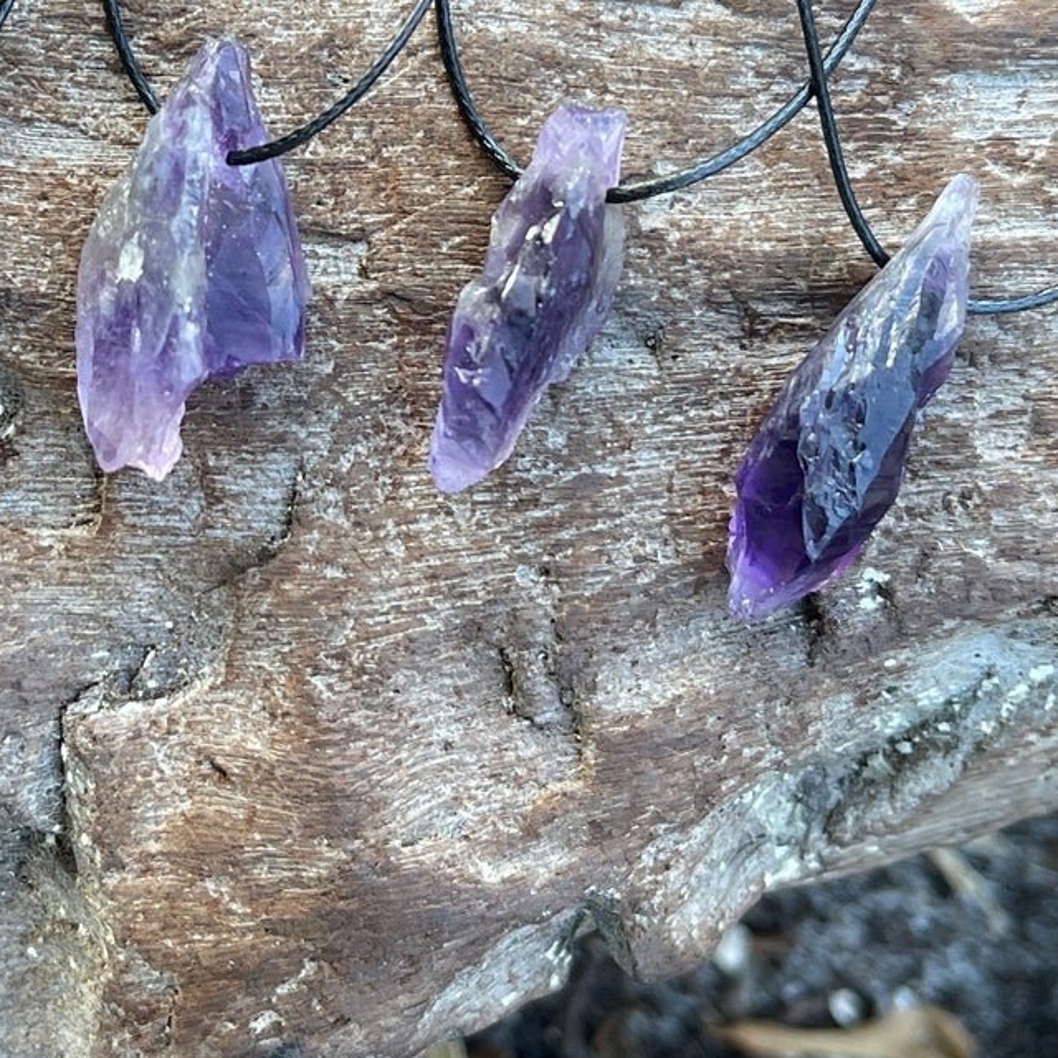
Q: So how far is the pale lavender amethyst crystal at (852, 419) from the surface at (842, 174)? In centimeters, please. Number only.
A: 2.1
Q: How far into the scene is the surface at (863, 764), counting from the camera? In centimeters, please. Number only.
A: 28.8
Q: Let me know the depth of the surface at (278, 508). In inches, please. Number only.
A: 10.8
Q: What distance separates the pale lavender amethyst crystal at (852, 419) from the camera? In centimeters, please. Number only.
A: 26.9
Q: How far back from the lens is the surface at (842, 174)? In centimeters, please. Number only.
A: 27.7
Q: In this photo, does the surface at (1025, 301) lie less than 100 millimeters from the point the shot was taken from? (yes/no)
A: no
